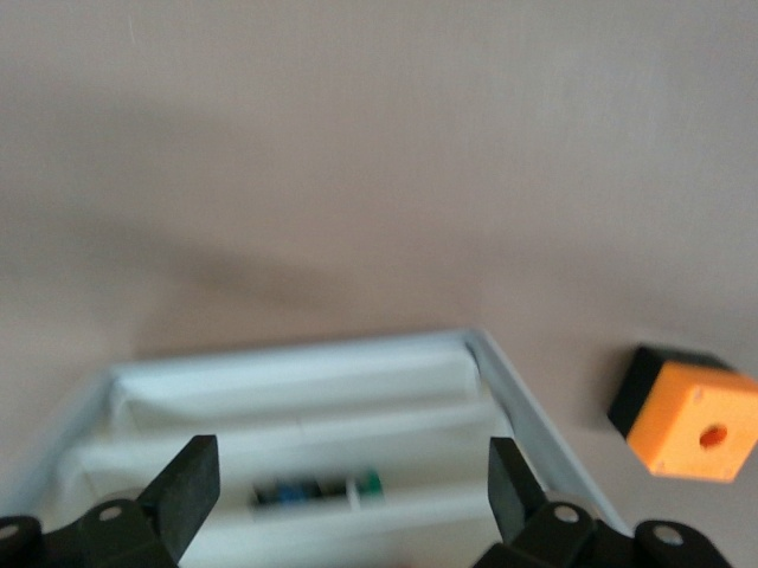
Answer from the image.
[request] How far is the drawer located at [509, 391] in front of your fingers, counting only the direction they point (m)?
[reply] 0.115
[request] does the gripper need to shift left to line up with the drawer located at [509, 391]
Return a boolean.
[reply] False
